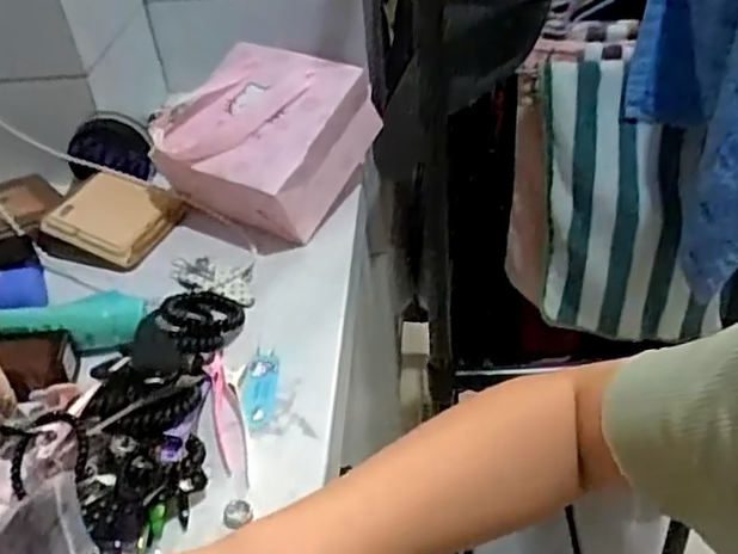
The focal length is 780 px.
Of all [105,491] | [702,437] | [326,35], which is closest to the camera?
[702,437]

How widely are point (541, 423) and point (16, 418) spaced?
27.9 centimetres

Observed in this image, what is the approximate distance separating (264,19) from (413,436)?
0.515m

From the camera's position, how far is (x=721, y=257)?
2.165 ft

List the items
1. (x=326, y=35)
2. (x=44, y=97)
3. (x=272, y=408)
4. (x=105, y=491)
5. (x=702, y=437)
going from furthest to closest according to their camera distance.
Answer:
(x=326, y=35)
(x=44, y=97)
(x=272, y=408)
(x=105, y=491)
(x=702, y=437)

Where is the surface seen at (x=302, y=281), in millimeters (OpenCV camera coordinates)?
(-46, 3, 548)

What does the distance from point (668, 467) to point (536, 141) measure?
62.5 cm

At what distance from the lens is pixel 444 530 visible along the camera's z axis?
0.361 m

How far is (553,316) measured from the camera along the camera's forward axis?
3.316 feet

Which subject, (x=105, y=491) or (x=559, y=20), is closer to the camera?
(x=105, y=491)

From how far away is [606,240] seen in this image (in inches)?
37.78

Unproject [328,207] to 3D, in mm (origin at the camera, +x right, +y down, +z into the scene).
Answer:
(-28, -50, 555)

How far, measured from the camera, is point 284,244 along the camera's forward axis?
0.553 meters

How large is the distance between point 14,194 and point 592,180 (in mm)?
611

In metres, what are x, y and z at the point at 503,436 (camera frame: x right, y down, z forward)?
(0.064, 0.076, 0.374)

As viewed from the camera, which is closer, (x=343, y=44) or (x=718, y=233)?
(x=718, y=233)

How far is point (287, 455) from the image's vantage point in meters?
0.420

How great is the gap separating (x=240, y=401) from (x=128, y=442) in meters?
0.076

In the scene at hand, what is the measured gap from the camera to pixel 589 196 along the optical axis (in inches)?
36.04

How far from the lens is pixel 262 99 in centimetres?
56.0

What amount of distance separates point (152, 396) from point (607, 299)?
28.82 inches

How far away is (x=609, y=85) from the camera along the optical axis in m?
0.837

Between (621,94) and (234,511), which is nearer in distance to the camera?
(234,511)
